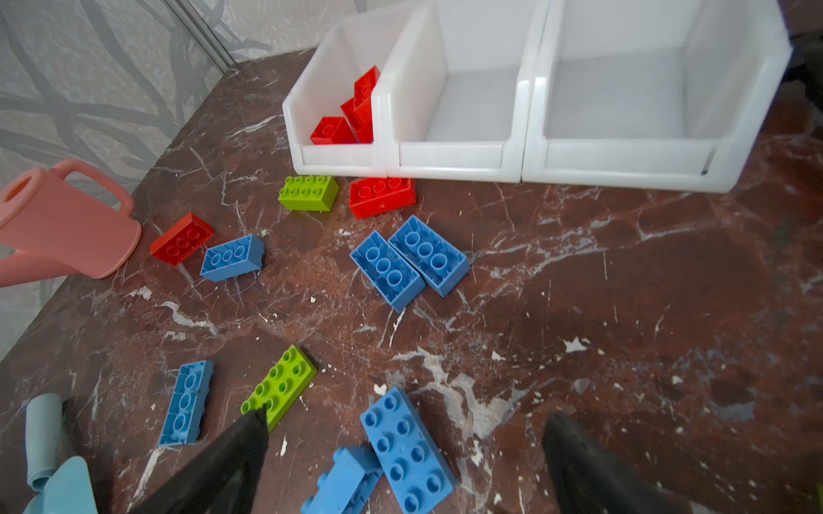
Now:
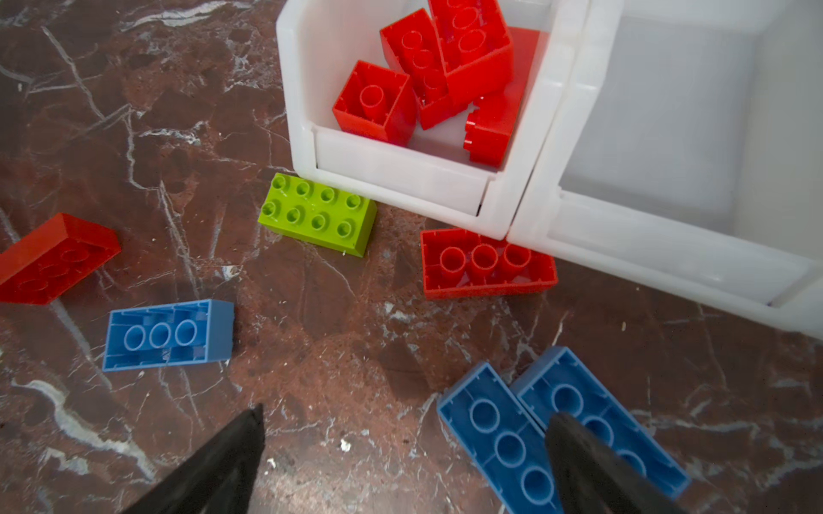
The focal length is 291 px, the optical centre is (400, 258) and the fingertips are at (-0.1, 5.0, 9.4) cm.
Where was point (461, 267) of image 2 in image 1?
[367, 194]
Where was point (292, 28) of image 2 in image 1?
[288, 106]
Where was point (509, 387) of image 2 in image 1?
[385, 239]
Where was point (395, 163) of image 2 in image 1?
[336, 152]
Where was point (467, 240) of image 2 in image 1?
[373, 182]
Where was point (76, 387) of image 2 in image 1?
[184, 300]
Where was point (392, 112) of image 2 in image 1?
[335, 132]
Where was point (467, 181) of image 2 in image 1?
[364, 150]
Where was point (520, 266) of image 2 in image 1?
[395, 186]
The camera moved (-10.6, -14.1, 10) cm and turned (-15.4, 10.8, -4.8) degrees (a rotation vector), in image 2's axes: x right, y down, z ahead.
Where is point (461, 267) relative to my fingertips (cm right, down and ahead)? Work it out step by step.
Same point in image 1: (367, 194)
Lens distortion: small
With the camera's turn undone = (367, 194) rotated by (15.4, -10.8, 4.8) degrees = (312, 94)
Disparity in y = 94 - 267 = -173 px
Pixels from centre = 94 - 258 = -164 px
Depth = (focal length × move down - pixels from centre × move ahead) / disparity = (291 × (-14.1) - (-164) × 10) / (-173) = (-4103.1 - (-1640)) / (-173) = -2463.1 / (-173) = 14.2 cm
Right of the camera = (x - centre x) × depth / focal length = (461 - 400) × 14.2 / 291 = 3.0 cm
Down from the camera = (y - centre y) × depth / focal length = (267 - 258) × 14.2 / 291 = 0.4 cm
Offset = (right, down, depth) - fingertips = (3.0, 0.4, 14.2) - (-0.1, 5.0, 9.4) = (3.1, -4.6, 4.8) cm
If I closed now, would that point be between the fingertips? no
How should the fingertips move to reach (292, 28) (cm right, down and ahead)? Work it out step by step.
Same point in image 1: (288, 106)
Lens distortion: small
With the camera's turn undone = (288, 106) rotated by (15.4, -10.8, 4.8) degrees = (205, -56)
Disparity in x = 205 - 292 = -87 px
Pixels from centre = 205 - 400 = -195 px
Depth = (focal length × move right - pixels from centre × move ahead) / disparity = (291 × (-10.6) - (-195) × 10) / (-87) = (-3084.6 - (-1950)) / (-87) = -1134.6 / (-87) = 13.0 cm
Right of the camera ≈ -4.8 cm
Down from the camera ≈ -9.7 cm
Offset = (right, down, depth) - fingertips = (-4.8, -9.7, 13.0) - (-0.1, 5.0, 9.4) = (-4.7, -14.7, 3.6) cm
If I closed now, would that point be between the fingertips? no
